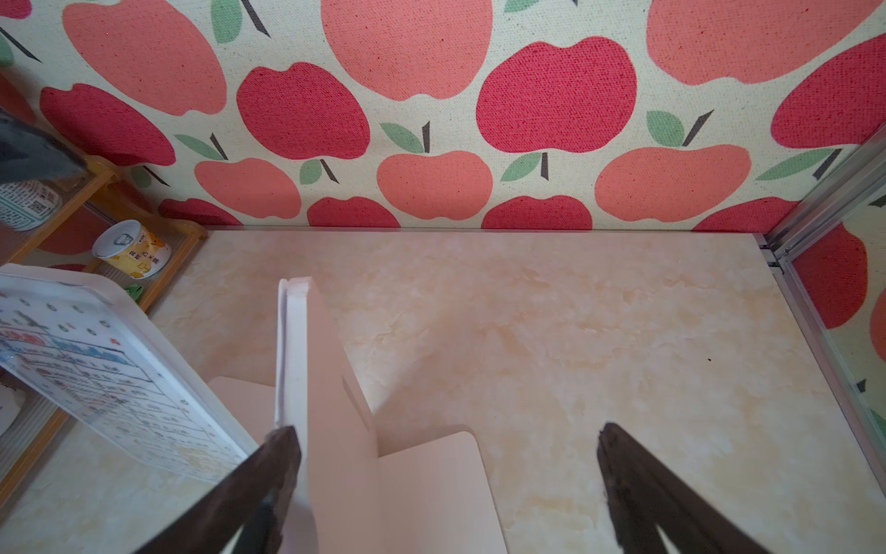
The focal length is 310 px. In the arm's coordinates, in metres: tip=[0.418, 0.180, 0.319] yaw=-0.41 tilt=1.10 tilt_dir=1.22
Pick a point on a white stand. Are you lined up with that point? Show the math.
White stand: at (438, 501)
Where the gripper would land if lowered straight down: (480, 492)
Error right in the picture ≈ -0.046 m
Error up in the picture ≈ -0.008 m
Picture right, in the arm's axes = (cos(yaw), sin(yaw)) = (cos(-0.41), sin(-0.41)) = (0.917, -0.399)
Picture up, in the arm's axes = (-sin(yaw), cos(yaw)) = (0.399, 0.917)
Move = error right · picture right + error up · picture up = -0.046 · (0.917, -0.399) + (-0.008) · (0.399, 0.917) = (-0.045, 0.011) m
Goal = tip + move = (0.418, 0.180) + (-0.045, 0.011) = (0.373, 0.191) m
Length of the move = √((-0.045)² + 0.011²) = 0.046 m
Lined up (within 0.02 m)? 0.046 ≥ 0.02, so no
